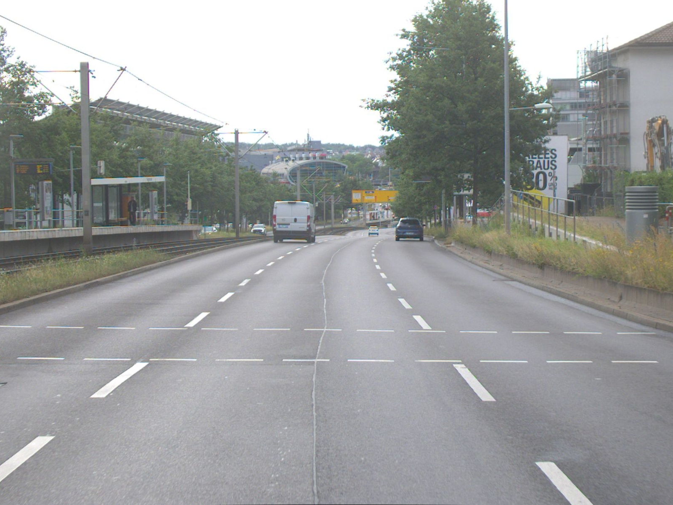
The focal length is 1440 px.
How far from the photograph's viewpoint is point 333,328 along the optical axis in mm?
19677

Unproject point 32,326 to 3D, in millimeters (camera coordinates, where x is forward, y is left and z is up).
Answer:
(19551, 4129, -1000)

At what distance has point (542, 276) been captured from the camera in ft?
112

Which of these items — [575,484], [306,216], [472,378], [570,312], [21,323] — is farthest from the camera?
[306,216]

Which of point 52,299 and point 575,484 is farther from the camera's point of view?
point 52,299

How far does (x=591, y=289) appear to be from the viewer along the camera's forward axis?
93.2 ft

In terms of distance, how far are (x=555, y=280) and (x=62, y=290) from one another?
11739mm

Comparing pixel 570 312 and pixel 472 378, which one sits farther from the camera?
pixel 570 312

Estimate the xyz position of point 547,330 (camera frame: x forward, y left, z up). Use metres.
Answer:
(19.67, -2.88, -1.06)

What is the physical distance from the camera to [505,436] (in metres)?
10.1

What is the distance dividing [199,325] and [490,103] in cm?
5057

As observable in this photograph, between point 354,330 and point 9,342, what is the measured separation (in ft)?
15.4

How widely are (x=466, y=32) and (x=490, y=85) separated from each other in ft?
11.8

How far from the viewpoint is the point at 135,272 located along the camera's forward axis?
34563mm

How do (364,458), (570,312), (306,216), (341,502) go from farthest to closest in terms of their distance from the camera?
(306,216) > (570,312) > (364,458) > (341,502)

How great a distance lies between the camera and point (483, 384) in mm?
13272

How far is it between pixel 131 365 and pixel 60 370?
33.9 inches

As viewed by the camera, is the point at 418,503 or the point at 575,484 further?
the point at 575,484

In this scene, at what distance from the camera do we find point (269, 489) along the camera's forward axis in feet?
26.8

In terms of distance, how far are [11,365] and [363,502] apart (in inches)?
308

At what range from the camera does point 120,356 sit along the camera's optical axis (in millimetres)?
15811

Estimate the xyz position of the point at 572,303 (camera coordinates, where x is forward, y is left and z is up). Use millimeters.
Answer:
(25893, -4235, -910)

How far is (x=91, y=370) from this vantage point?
14351mm
